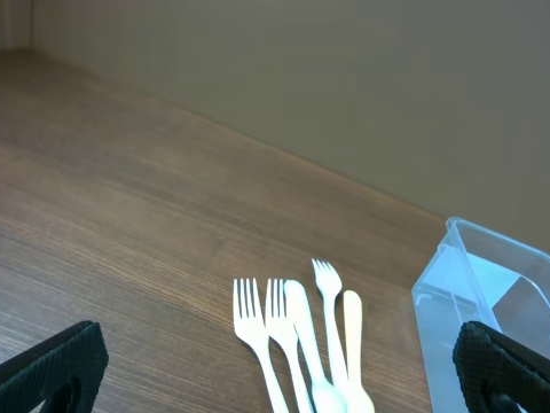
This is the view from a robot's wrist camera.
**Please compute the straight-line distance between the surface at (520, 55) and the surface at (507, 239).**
~10.4 in.

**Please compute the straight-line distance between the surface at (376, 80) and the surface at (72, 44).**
~19.5 in.

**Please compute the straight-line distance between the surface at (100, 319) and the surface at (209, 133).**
~14.5 in.

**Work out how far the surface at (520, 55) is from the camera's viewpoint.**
~18.9 in.

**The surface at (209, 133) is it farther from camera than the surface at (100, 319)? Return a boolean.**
True

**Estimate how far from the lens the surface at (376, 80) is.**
~21.2 in.

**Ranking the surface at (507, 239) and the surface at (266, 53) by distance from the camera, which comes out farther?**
The surface at (266, 53).

